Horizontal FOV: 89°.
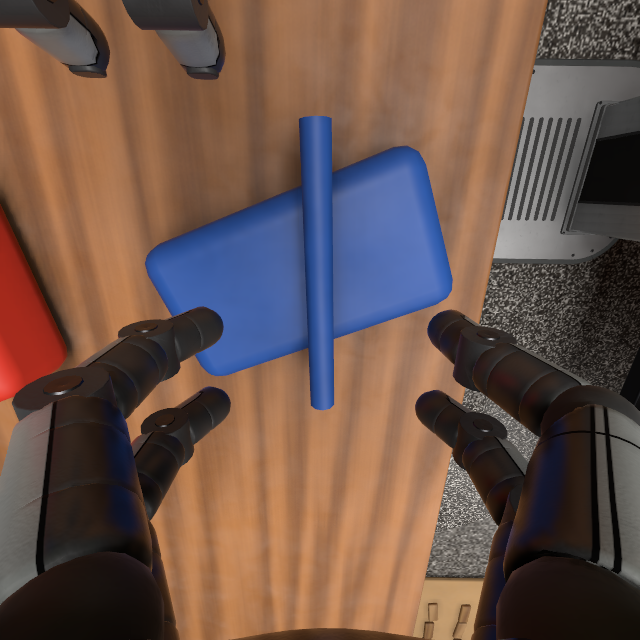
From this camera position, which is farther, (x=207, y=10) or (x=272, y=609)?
(x=272, y=609)

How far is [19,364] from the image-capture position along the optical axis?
0.833ft

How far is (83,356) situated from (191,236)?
0.623ft

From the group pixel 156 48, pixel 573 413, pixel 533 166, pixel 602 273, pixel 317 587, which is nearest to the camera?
pixel 573 413

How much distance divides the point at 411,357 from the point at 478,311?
0.074 metres

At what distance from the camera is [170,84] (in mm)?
234

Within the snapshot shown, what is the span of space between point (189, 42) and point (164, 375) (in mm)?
95

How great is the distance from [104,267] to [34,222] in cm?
6.2

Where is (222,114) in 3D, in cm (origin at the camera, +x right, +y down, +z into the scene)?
(-7.3, -15.3, 24.1)

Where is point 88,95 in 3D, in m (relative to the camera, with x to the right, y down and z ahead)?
(-0.170, -0.165, 0.237)

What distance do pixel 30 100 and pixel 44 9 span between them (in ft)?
0.769

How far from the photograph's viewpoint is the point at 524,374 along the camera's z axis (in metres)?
0.083

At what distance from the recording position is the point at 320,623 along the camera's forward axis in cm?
48.3

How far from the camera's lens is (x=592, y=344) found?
1.249 m

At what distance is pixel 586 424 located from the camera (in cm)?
6.1

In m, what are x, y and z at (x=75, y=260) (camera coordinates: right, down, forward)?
(-0.214, -0.052, 0.282)

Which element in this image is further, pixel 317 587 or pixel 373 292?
pixel 317 587

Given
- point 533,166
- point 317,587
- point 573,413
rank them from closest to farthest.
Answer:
point 573,413
point 317,587
point 533,166

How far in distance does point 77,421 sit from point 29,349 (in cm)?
27.8

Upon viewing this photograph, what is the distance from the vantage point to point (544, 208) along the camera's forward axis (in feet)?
2.722

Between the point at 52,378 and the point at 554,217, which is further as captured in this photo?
the point at 554,217

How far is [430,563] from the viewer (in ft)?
5.697

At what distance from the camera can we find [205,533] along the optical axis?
411 millimetres
